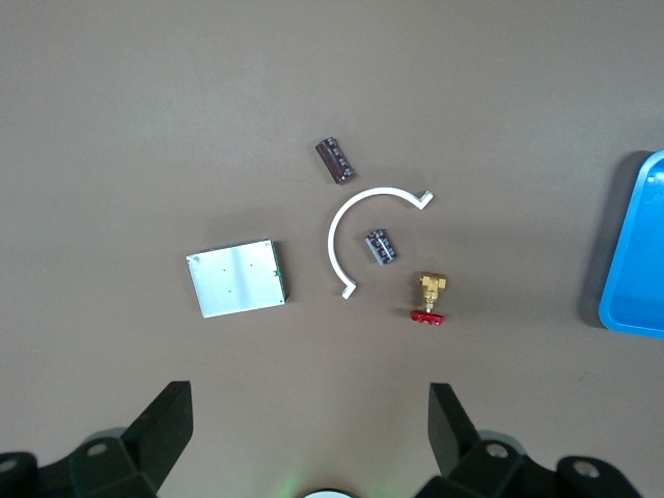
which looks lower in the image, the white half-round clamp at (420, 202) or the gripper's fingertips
The gripper's fingertips
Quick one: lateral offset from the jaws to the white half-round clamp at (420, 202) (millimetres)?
Right: 131mm
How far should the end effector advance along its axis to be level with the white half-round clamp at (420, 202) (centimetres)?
41.6cm
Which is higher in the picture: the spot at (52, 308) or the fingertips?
The spot at (52, 308)
